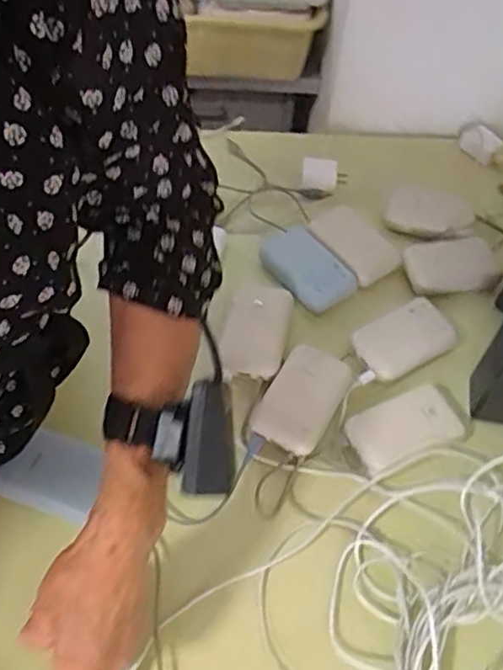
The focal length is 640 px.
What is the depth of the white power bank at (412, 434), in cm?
58.8
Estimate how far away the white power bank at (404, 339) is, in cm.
64.6
